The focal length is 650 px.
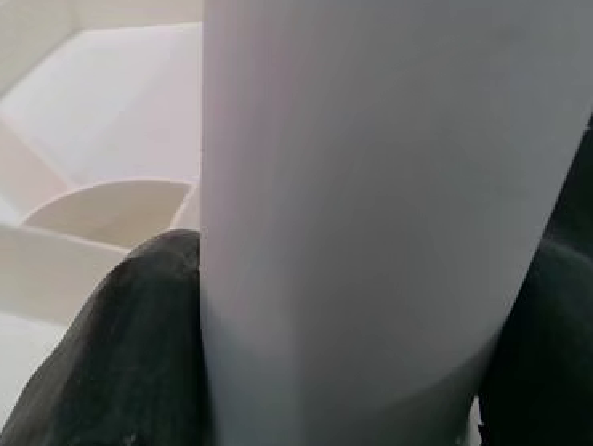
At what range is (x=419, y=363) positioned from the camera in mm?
66

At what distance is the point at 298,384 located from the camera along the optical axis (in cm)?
6.6

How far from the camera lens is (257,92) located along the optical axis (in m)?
0.056

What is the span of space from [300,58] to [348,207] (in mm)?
13

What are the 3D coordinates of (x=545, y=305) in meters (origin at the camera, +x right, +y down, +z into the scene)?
(0.025, 0.008, 0.068)

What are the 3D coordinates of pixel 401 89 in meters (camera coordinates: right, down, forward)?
(0.008, -0.011, 0.052)

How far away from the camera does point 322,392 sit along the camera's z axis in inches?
2.61

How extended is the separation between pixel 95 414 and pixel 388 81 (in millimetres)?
38

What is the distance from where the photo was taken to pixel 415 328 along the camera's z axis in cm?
6.3

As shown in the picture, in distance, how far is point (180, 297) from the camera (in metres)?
0.069

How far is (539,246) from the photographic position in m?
0.072

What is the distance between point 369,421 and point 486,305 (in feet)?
0.056

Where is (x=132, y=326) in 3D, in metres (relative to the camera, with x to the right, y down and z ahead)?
(-0.016, 0.010, 0.065)

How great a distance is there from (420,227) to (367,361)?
0.052 feet

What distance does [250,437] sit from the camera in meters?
0.072

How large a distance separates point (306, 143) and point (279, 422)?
31 millimetres

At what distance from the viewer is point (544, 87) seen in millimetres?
54
